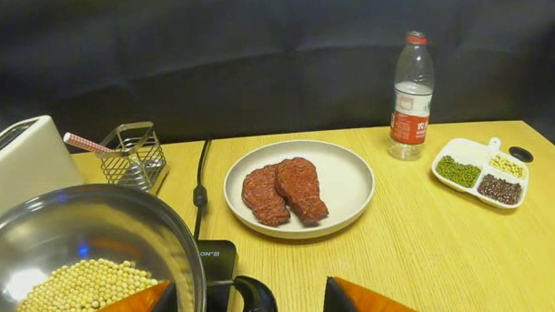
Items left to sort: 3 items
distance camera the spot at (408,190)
0.390 m.
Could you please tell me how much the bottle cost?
I'm sorry, but the bottle's price can't be told from the photo.
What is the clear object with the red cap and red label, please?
It is a plastic bottle.
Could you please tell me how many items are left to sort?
3 items
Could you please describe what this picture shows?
A light wooden table against a dark backdrop holds a plate with two reddish-brown pieces that look like meat, a plastic bottle, a divided white dish, a wire basket and a metal bowl of pale yellow beads or beans, with orange-and-black gripper tips at the bottom edge.
